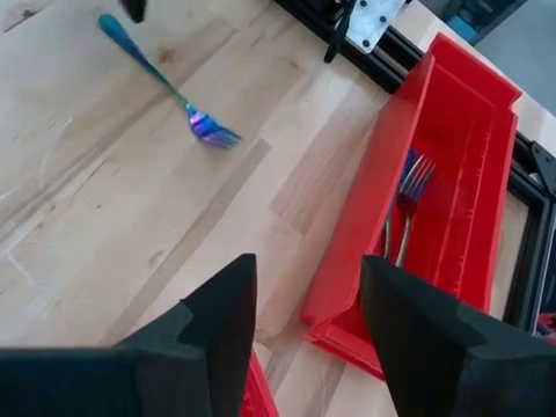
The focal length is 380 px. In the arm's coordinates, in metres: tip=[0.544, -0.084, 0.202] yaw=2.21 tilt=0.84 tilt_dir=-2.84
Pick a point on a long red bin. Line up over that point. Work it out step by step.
Long red bin: pixel (463, 138)
Going straight down, the gripper lands at: (198, 332)
Gap right in the image ~ 0.261 m
Gap up in the image ~ 0.205 m
Image right, in the arm's axes = (cos(yaw), sin(yaw)) = (cos(2.21), sin(2.21)) = (-0.597, 0.803)
Image up, in the arm's axes = (-sin(yaw), cos(yaw)) = (-0.803, -0.597)
Move = gap right * image right + gap up * image up = 0.261 * (-0.597, 0.803) + 0.205 * (-0.803, -0.597) = (-0.320, 0.087) m
Target = tip + move = (0.544, -0.084) + (-0.320, 0.087) = (0.224, 0.003) m
Length of the move = sqrt((-0.320)**2 + 0.087**2) = 0.332 m
Lined up already (within 0.02 m)? 0.332 >= 0.02, so no
